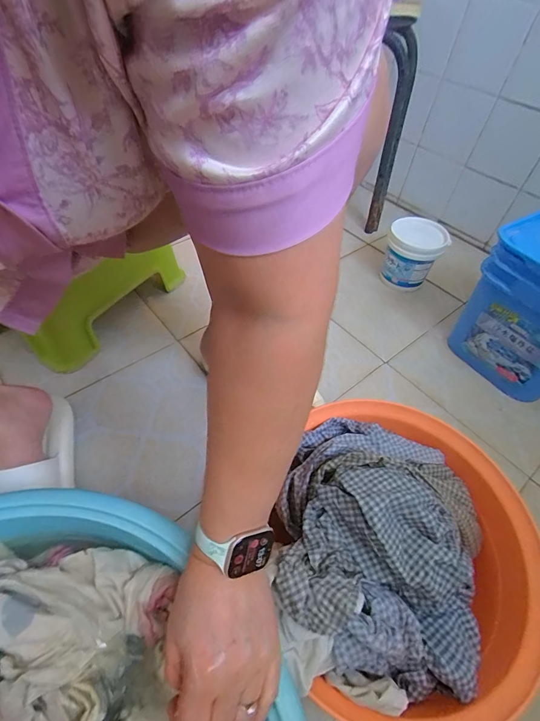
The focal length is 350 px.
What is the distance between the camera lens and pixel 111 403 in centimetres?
62.2

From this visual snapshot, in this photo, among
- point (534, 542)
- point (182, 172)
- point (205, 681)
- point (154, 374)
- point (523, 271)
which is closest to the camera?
point (182, 172)

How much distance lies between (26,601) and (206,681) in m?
0.188

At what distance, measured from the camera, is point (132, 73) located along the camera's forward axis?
0.492 ft

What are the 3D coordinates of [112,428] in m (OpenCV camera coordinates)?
(-0.266, 0.114, 0.592)

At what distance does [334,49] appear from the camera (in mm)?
136

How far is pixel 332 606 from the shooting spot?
11.80 inches

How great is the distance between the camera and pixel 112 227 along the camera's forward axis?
0.236 m

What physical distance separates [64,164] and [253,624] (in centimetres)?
34.0

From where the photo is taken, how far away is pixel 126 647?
32.9cm

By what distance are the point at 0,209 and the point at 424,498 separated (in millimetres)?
404

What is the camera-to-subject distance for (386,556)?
33.3 centimetres

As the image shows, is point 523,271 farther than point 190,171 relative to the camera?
Yes

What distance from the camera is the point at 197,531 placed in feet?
0.974

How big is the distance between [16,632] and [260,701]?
0.696ft

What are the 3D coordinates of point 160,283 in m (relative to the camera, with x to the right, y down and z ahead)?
(-0.249, -0.174, 0.794)

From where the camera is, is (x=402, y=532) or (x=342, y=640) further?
(x=402, y=532)

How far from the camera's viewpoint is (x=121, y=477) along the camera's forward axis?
0.540m

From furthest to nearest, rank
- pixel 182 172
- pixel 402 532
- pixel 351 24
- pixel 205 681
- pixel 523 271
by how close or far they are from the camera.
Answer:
pixel 523 271 → pixel 402 532 → pixel 205 681 → pixel 182 172 → pixel 351 24

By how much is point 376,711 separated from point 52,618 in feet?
0.983

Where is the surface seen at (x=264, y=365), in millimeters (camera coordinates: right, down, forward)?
(-3, 3, 220)
